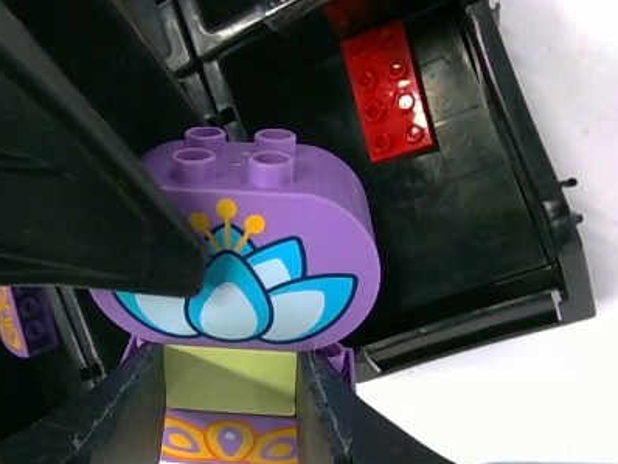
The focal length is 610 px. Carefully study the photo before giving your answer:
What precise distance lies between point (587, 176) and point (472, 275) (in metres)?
0.072

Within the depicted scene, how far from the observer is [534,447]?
12.85 inches

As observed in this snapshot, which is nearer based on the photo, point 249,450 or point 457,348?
point 249,450

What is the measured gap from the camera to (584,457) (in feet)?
1.050

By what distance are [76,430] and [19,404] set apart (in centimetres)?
36.0

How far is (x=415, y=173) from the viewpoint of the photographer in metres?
0.331

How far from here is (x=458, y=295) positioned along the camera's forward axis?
331 millimetres

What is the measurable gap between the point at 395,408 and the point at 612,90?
195mm

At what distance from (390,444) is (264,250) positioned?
0.051 m

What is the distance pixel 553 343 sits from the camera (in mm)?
320

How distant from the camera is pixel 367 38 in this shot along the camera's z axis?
0.316 m

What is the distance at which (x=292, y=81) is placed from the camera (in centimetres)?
34.2

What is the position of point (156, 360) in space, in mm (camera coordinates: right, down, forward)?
(-33, 28, 127)

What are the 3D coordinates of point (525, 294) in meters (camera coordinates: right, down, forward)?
(0.097, 0.028, 0.283)

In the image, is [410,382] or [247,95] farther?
[410,382]

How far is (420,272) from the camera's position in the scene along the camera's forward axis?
0.336 metres

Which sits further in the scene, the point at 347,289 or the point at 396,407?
the point at 396,407
